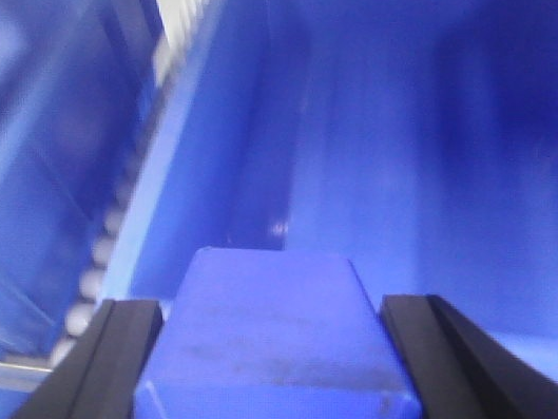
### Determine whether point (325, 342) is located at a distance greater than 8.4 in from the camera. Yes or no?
No

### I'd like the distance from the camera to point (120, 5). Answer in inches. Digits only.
20.8

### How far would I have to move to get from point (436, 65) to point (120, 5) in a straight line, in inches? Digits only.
14.2

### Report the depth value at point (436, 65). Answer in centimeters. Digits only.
61.8

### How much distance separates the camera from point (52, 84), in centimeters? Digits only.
41.4

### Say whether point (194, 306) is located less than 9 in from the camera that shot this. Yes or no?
Yes

